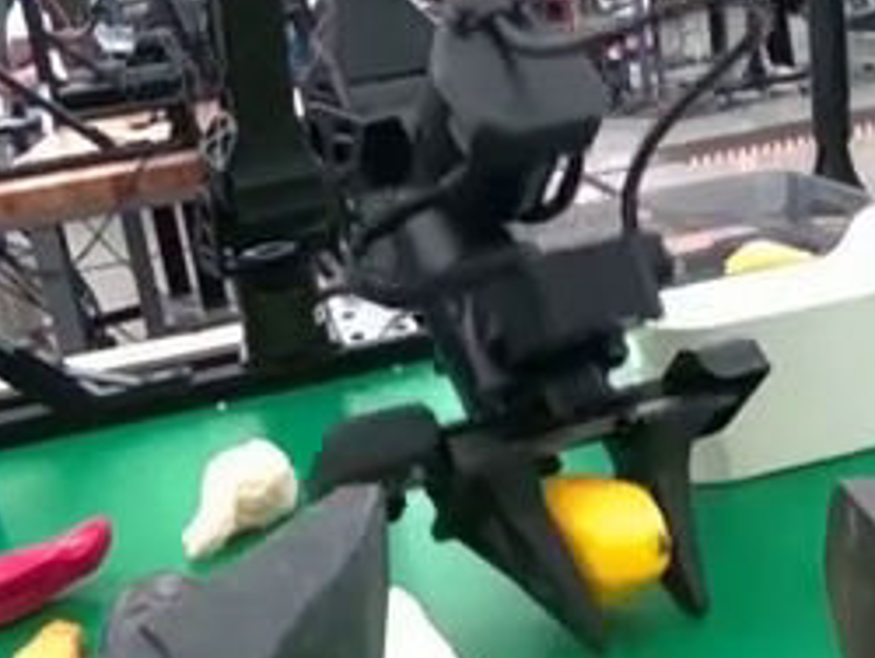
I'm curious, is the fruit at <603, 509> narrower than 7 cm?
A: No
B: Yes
B
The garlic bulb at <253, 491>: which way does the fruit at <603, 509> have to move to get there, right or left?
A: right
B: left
B
